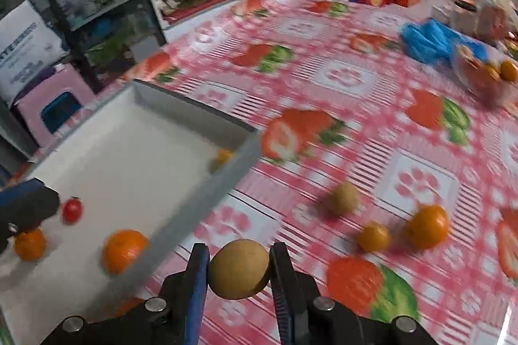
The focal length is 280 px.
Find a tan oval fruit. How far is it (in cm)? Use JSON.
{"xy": [238, 273], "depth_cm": 10.1}
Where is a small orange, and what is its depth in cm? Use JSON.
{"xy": [122, 247], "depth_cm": 18.8}
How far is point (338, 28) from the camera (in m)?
0.409
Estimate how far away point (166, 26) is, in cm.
135.0
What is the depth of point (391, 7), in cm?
176.5
